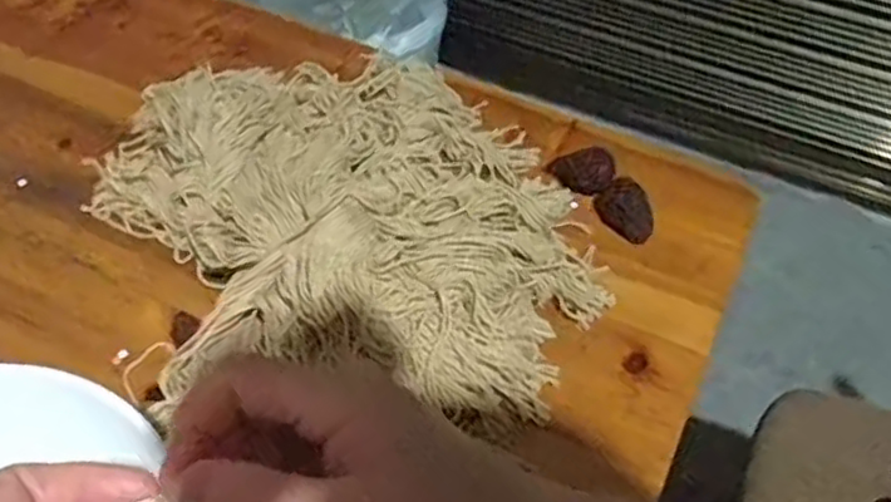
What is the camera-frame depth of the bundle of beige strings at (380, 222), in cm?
47.9
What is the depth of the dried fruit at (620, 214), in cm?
52.0
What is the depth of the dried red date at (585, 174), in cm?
54.0
